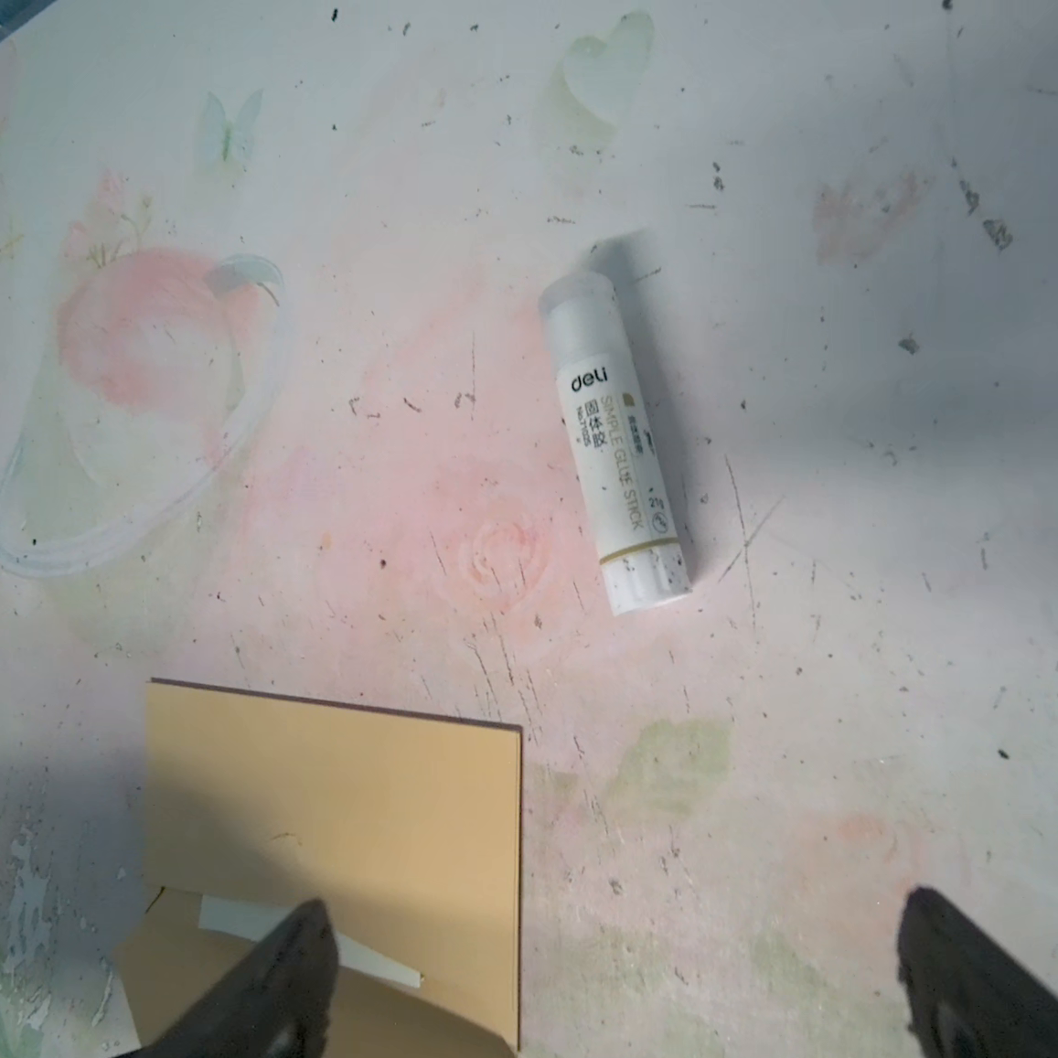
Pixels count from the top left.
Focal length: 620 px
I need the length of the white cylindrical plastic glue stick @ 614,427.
9.8cm, roughly.

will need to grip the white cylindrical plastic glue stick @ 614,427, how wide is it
That'd be about 2.5cm.

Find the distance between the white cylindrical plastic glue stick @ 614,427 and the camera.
It's about 18.2cm away.

